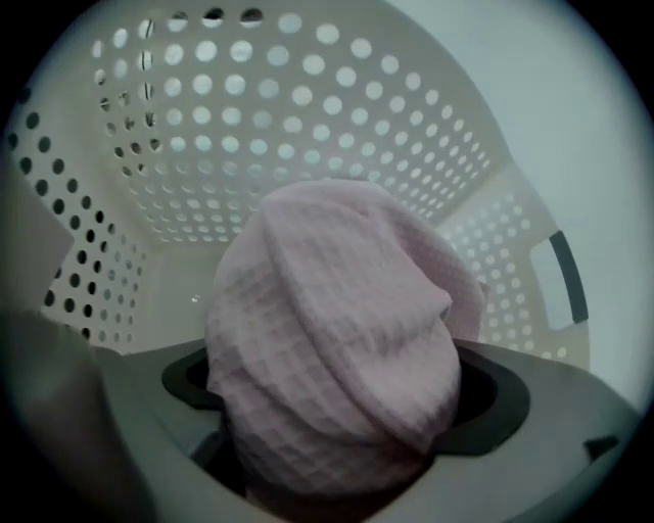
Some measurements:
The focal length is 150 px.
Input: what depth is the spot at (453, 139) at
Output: ~3.5 inches
